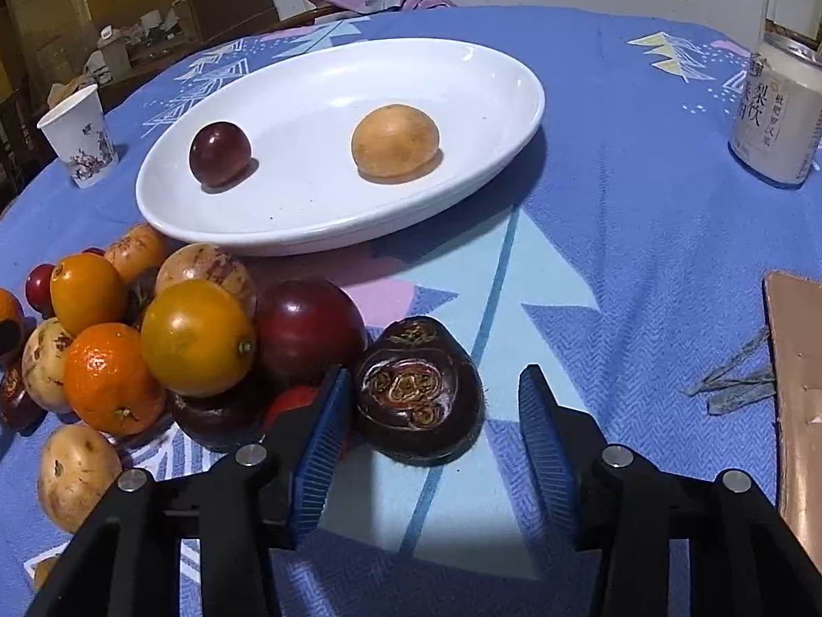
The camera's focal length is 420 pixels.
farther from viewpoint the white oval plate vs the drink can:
The white oval plate
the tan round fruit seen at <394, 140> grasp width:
0.045 metres
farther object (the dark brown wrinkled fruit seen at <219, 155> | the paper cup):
The paper cup
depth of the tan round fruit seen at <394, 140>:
0.201 metres
